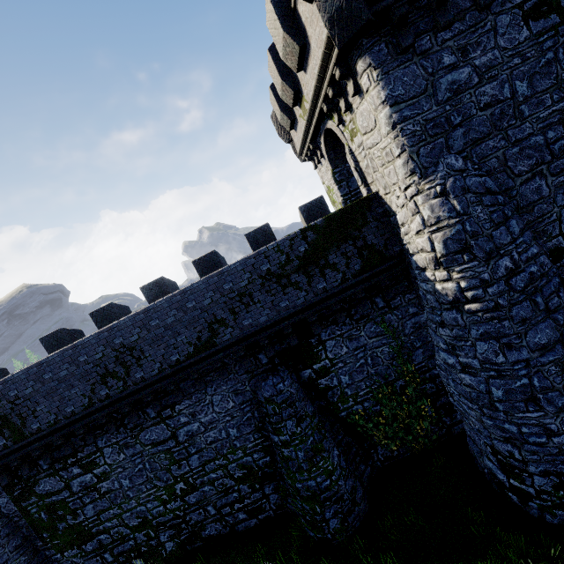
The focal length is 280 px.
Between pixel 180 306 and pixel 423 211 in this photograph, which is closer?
pixel 423 211

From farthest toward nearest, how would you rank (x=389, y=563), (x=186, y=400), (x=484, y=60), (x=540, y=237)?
(x=186, y=400), (x=389, y=563), (x=540, y=237), (x=484, y=60)

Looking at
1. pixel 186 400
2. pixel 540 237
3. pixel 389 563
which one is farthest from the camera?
pixel 186 400

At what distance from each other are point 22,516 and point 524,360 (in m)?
19.2

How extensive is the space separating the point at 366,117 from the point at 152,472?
15185mm

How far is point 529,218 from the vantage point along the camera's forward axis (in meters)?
7.37

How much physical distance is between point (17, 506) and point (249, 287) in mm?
13504

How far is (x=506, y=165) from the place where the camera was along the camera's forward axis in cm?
718

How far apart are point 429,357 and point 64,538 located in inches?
671

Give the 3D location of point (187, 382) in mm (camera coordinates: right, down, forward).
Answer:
(-3729, 3972, 11102)

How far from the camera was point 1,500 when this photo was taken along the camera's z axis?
459 inches

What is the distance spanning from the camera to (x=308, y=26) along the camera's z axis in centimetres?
775

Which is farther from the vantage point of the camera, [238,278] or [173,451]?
[173,451]

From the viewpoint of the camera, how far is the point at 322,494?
9789 mm

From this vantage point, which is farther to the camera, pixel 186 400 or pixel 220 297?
pixel 186 400

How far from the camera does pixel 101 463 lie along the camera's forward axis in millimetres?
11508

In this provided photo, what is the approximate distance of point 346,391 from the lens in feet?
37.0

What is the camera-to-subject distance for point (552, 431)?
714 cm

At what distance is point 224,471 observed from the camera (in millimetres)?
11664

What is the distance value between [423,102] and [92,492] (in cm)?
1796

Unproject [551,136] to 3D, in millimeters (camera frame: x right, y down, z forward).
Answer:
(6776, -3671, 7098)

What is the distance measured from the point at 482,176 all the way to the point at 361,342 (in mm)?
6631

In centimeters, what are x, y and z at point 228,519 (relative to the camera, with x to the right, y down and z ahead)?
(-226, 1009, 1198)
